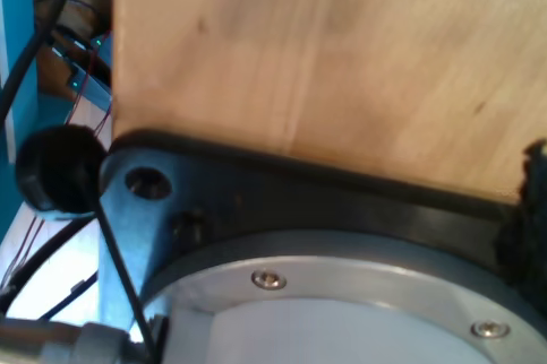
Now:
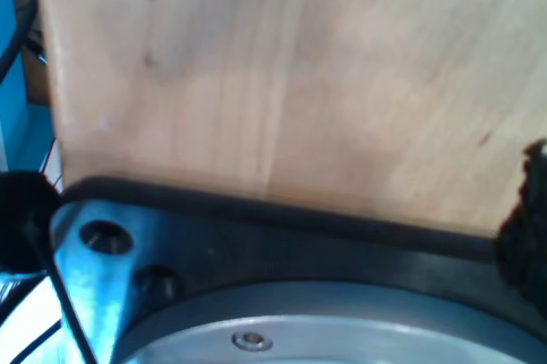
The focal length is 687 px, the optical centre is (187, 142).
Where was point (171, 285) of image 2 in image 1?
[199, 230]
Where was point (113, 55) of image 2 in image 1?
[171, 20]
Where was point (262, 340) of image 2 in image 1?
[277, 279]
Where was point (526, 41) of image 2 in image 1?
[518, 23]
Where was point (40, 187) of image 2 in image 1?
[89, 139]
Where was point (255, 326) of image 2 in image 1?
[272, 265]
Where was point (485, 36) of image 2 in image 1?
[485, 18]
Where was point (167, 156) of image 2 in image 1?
[207, 112]
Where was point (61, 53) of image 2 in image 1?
[126, 16]
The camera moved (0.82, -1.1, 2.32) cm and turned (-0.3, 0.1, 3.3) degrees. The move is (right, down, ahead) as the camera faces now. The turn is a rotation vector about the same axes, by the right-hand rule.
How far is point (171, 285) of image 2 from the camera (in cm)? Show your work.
In image 1: (199, 230)
Lens distortion: small
Without the rotation = (199, 230) rotated by (0.3, -0.1, -3.3) degrees = (203, 226)
Parallax in y = 226 − 285 = -59 px
Pixels from centre = 226 − 142 = 84 px
Depth = (focal length × move down − pixels from centre × move ahead) ÷ parallax = (687 × (-1.1) − 84 × 2.32) ÷ (-59) = (-755.7 − 194.88) ÷ (-59) = -950.58 ÷ (-59) = 16.1 cm
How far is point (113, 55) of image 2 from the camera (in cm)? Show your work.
In image 1: (171, 20)
Lens distortion: small
Without the rotation = (171, 20) rotated by (0.3, -0.1, -3.3) degrees = (163, 17)
Parallax in x = 163 − 113 = 50 px
Pixels from centre = 163 − 187 = -24 px
Depth = (focal length × move right − pixels from centre × move ahead) ÷ parallax = (687 × 0.82 − (-24) × 2.32) ÷ 50 = (563.34 − (-55.68)) ÷ 50 = 619.02 ÷ 50 = 12.4 cm
